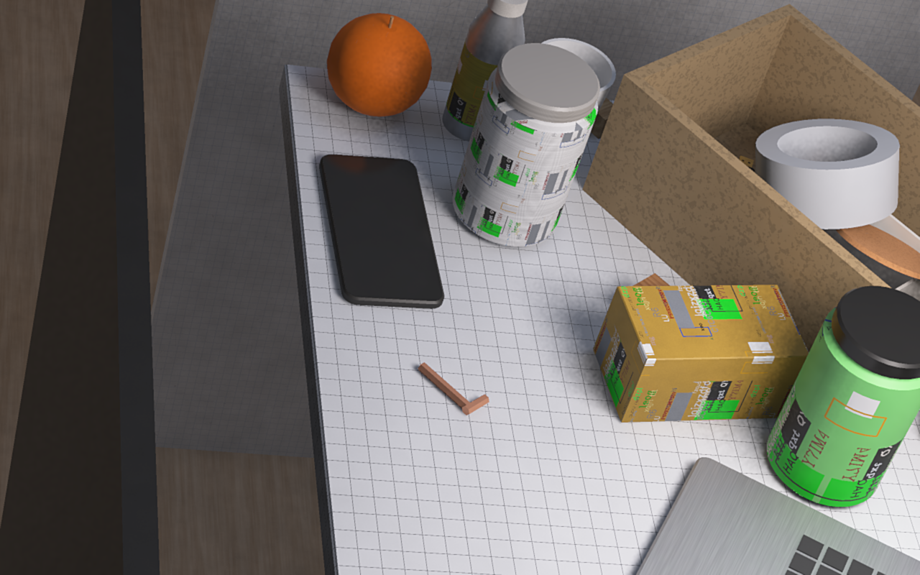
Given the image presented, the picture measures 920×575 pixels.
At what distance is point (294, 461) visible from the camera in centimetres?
273.6

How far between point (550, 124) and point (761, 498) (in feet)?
1.02

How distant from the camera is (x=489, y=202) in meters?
1.80

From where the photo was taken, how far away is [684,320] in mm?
1720

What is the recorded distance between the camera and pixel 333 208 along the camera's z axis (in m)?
1.81

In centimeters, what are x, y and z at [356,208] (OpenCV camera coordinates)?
(-7.9, -6.0, 181.4)

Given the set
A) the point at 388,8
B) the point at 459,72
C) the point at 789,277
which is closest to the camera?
the point at 789,277

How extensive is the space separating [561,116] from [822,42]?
0.29 meters

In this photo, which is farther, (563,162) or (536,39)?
(536,39)

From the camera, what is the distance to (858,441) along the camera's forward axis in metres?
1.66

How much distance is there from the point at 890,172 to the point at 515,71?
0.974 ft

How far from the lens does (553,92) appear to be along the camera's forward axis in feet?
5.75

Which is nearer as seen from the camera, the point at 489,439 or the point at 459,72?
the point at 489,439

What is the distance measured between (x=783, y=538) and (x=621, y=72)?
0.82 m

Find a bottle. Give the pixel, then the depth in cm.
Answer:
(481, 62), 186.3 cm

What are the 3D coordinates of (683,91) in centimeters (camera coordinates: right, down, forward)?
(17.6, -15.5, 189.2)

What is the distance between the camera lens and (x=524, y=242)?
1.83 metres

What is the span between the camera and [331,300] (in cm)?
174.8
